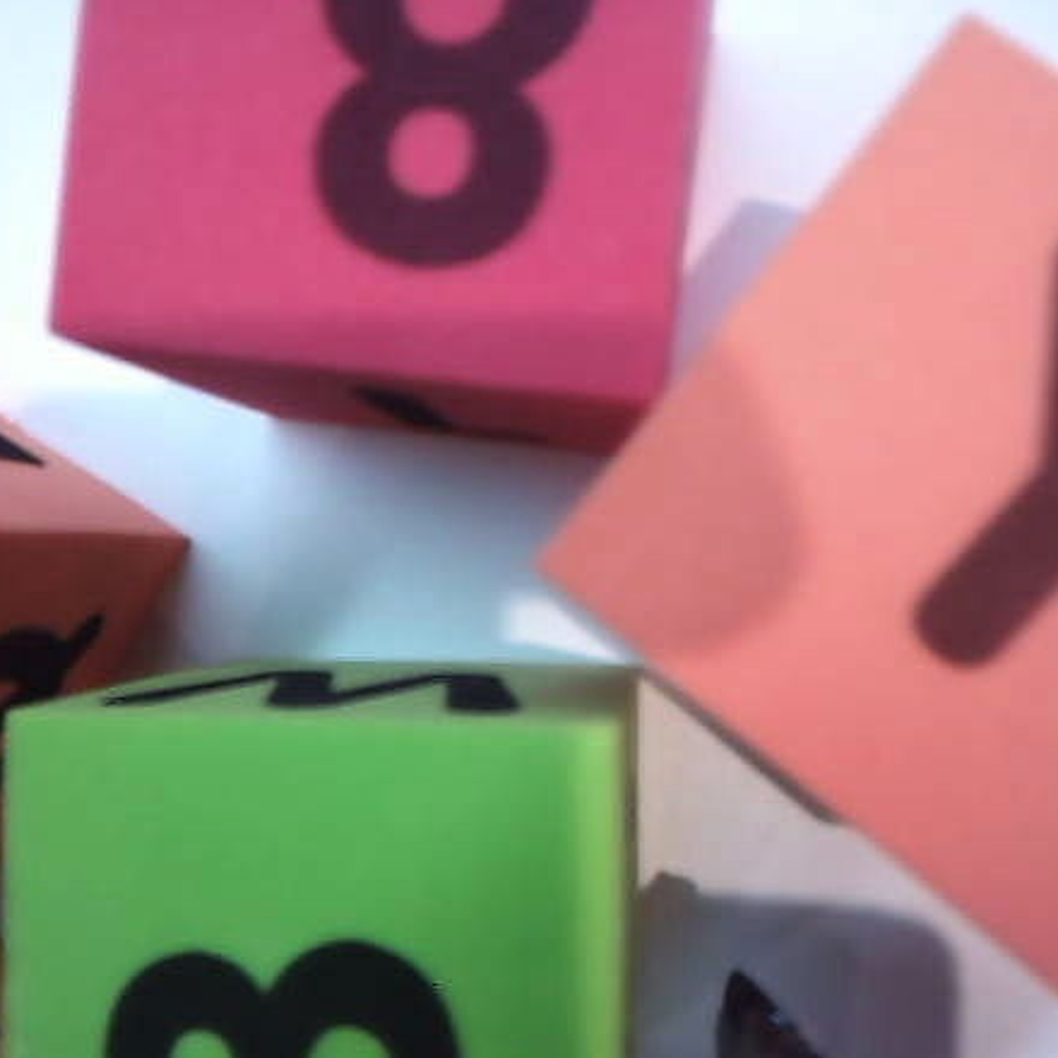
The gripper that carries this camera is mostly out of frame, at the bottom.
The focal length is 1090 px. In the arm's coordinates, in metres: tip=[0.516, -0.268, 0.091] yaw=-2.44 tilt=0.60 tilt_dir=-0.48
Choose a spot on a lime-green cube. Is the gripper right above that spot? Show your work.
Lime-green cube: pixel (318, 919)
Where the gripper would land: (346, 1012)
Error right in the picture ≈ 0.001 m
Error up in the picture ≈ 0.011 m
Picture right, in the arm's axes = (cos(yaw), sin(yaw)) = (cos(-2.44), sin(-2.44)) = (-0.764, -0.645)
Picture up, in the arm's axes = (-sin(yaw), cos(yaw)) = (0.645, -0.764)
Move = error right × picture right + error up × picture up = 0.001 × (-0.764, -0.645) + 0.011 × (0.645, -0.764) = (0.006, -0.009) m
Target = tip + move = (0.516, -0.268) + (0.006, -0.009) = (0.522, -0.277) m
Length of the move = √(0.006² + (-0.009)²) = 0.011 m
Lined up (within 0.02 m)? 0.011 < 0.02, so yes
